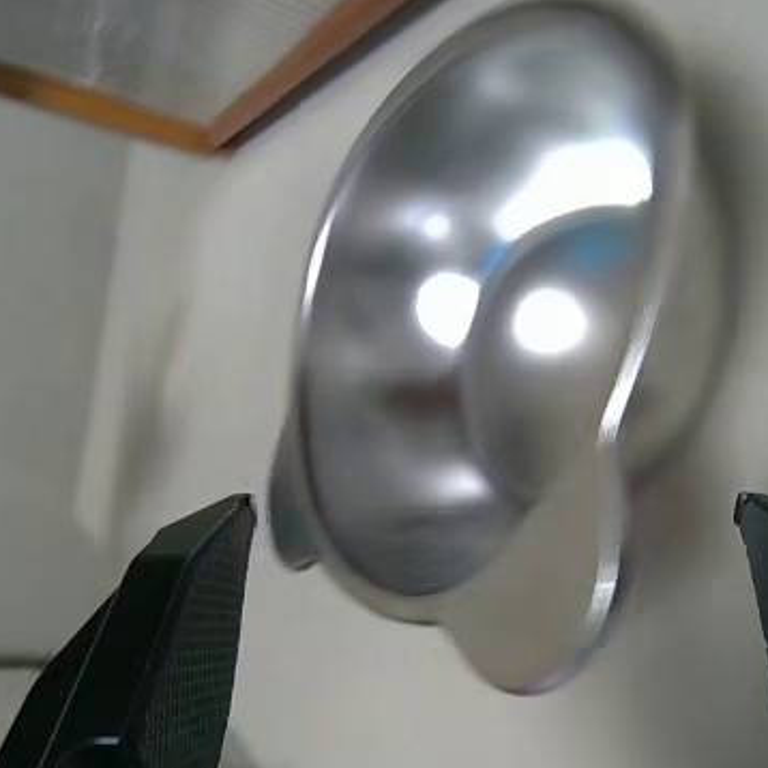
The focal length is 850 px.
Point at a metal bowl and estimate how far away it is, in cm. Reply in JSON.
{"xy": [481, 346], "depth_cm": 20.5}
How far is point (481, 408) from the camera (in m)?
0.203
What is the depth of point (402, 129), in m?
0.197
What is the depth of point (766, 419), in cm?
14.5
